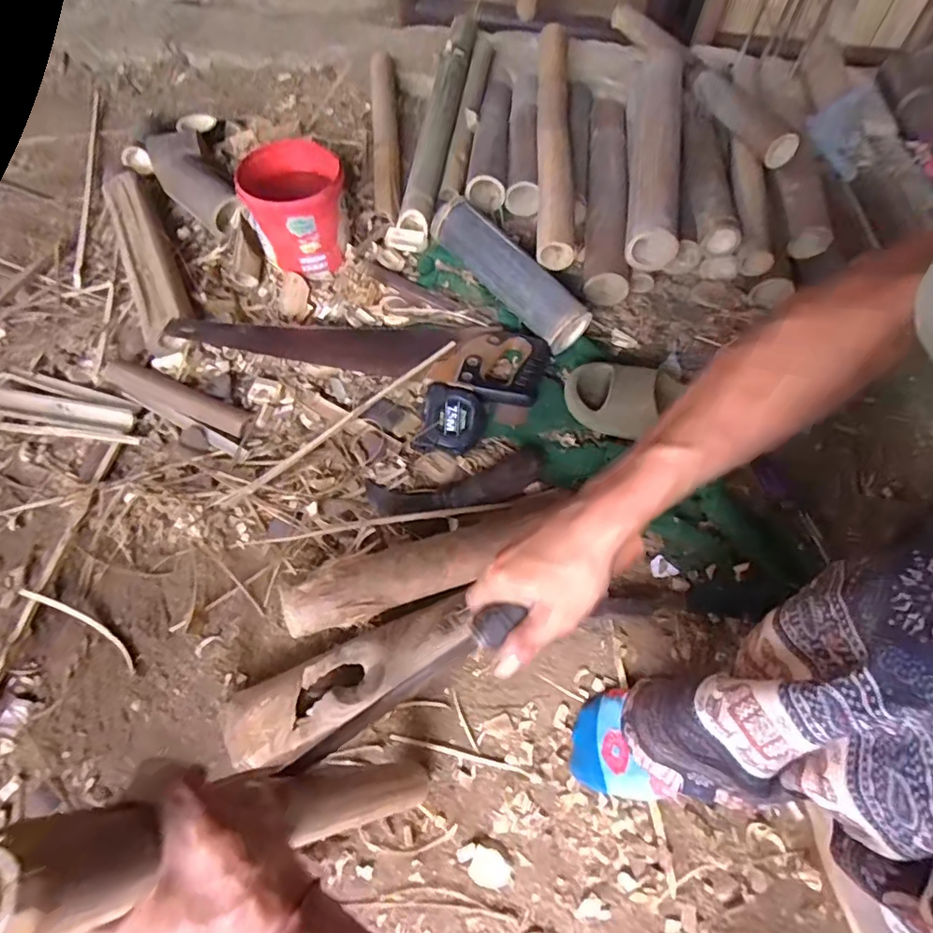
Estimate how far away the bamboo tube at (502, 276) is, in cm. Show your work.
Endpoints: (441, 207), (578, 339)
Real size ≈ 27.9 cm
Size in pixels = √((578 − 441)² + (339 − 207)²) = 190 px
Focal length ≈ 540 px
Depth = focal length × real size / size in pixels = 540 × 27.9 / 190 = 79.3 cm
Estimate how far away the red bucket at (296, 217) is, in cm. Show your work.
Endpoints: (303, 137), (304, 277)
Real size ≈ 20.7 cm
Size in pixels = √((304 − 303)² + (277 − 137)²) = 140 px
Depth = focal length × real size / size in pixels = 540 × 20.7 / 140 = 79.8 cm
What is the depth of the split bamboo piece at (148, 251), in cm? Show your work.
Endpoints: (124, 170), (176, 352)
Real size ≈ 29.3 cm
Size in pixels = √((176 − 124)² + (352 − 170)²) = 189 px
Depth = focal length × real size / size in pixels = 540 × 29.3 / 189 = 83.7 cm
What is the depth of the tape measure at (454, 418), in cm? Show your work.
Endpoints: (442, 383), (424, 452)
Real size ≈ 9.3 cm
Size in pixels = √((442 − 424)² + (452 − 383)²) = 71 px
Depth = focal length × real size / size in pixels = 540 × 9.3 / 71 = 70.7 cm
